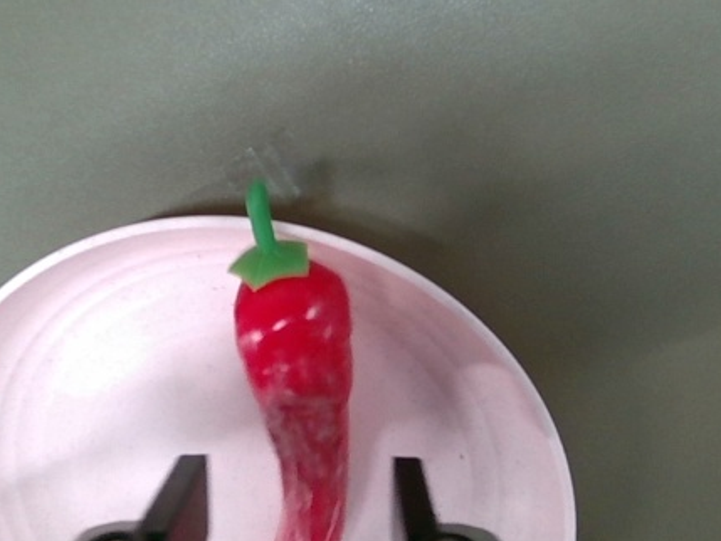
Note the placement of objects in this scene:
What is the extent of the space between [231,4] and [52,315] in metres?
0.099

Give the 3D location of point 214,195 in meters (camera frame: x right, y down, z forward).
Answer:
(-0.042, -0.022, 0.185)

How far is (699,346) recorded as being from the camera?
0.196 m

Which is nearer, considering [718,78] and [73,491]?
[718,78]

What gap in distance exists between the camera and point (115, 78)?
6.88 inches

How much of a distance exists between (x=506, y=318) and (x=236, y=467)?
95 millimetres

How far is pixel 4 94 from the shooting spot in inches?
6.97

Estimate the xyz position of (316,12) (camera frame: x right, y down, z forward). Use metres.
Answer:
(-0.012, -0.068, 0.168)

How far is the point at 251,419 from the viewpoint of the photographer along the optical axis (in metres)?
0.197

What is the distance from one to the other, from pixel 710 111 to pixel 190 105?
13.9 cm

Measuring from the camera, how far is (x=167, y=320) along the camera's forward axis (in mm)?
187

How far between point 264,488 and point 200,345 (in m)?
0.051

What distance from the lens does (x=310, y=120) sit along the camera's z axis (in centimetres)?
17.7

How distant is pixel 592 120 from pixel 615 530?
13.4 cm

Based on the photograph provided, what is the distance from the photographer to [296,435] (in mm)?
173

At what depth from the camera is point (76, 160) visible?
183 millimetres

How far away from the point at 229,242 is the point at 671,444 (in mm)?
149

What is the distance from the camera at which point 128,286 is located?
18.2cm

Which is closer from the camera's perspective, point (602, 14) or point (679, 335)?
point (602, 14)

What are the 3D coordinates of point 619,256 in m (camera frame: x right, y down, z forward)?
(0.073, -0.004, 0.187)

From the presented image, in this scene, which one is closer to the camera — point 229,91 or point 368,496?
point 229,91
